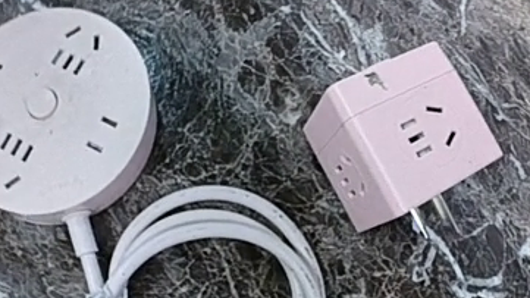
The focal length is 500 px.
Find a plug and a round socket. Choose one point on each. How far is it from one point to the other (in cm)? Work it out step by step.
Plug: at (400, 132), depth: about 19.5 cm
Round socket: at (50, 122), depth: about 20.4 cm
Difference in the image plane: about 14.8 cm
Depth difference = 20.4 - 19.5 = 0.9 cm
Straight-line distance = sqrt(difference in the image plane^2 + depth difference^2) = sqrt(14.8^2 + 0.9^2) = 14.8 cm
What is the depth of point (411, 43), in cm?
27.3
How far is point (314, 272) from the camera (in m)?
0.231
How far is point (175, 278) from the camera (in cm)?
22.8
